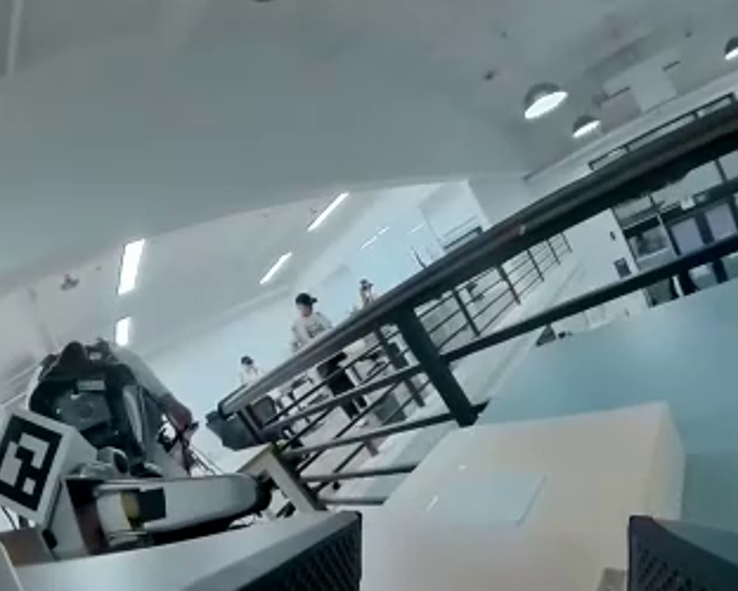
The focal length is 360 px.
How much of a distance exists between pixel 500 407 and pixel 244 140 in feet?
9.478

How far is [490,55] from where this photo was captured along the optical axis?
11.953 feet

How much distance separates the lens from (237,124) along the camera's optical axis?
8.946 feet

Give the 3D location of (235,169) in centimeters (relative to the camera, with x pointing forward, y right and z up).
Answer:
(270.9, -100.9, 93.0)

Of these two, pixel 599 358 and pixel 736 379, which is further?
pixel 599 358

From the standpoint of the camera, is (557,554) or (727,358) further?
(727,358)

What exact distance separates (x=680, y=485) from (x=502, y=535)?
13.0cm

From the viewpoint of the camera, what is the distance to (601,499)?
14.6 cm

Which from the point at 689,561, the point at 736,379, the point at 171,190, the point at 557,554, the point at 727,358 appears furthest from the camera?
the point at 171,190

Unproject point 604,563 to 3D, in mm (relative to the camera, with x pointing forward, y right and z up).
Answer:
(109, 100, -124)

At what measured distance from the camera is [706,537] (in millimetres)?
39

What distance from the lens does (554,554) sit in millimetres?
134

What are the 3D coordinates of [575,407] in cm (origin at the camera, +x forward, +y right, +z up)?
(35.5, 23.9, -13.2)

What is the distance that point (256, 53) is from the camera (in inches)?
108.45

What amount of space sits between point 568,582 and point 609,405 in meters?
0.265

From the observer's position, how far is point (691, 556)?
0.037 m

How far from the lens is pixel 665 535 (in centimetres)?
4.6

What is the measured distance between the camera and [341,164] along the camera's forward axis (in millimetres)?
3318

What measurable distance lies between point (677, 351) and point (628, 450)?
0.825 feet

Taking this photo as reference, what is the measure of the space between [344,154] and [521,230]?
295.6cm

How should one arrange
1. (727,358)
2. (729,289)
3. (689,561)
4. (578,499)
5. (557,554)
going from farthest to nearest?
(729,289)
(727,358)
(578,499)
(557,554)
(689,561)

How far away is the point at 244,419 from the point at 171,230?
1319mm
